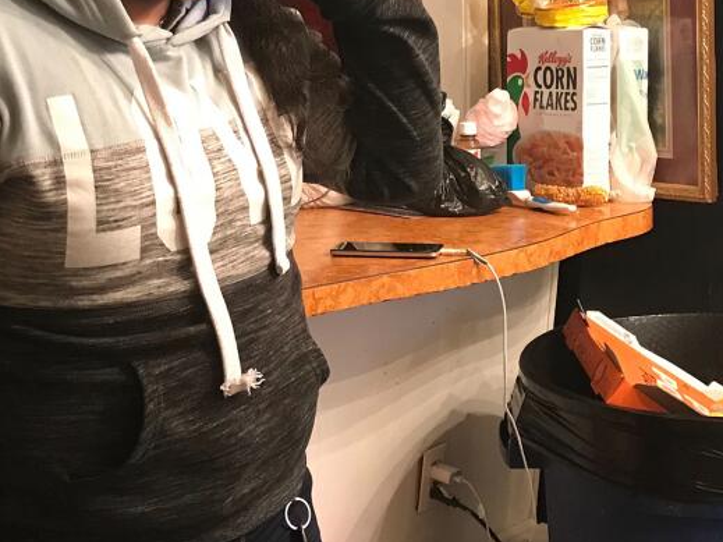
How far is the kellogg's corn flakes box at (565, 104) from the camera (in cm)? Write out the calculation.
Edge pixels: (557, 30), (557, 199)
Real size: about 29.3 cm
Size in pixels = 199 - 30 = 169 px
Focal length: about 1260 px
Distance = focal length * real size / size in pixels = 1260 * 29.3 / 169 = 218.4 cm
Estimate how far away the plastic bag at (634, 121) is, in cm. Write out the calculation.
Edge pixels: (632, 22), (633, 203)
Real size: about 32.2 cm
Size in pixels = sqrt((633 - 632)^2 + (203 - 22)^2) = 181 px
Distance = focal length * real size / size in pixels = 1260 * 32.2 / 181 = 224.2 cm
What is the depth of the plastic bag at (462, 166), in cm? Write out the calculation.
Edge pixels: (443, 116), (443, 216)
Real size: about 16.7 cm
Size in pixels = 216 - 116 = 100 px
Distance = focal length * real size / size in pixels = 1260 * 16.7 / 100 = 210.4 cm
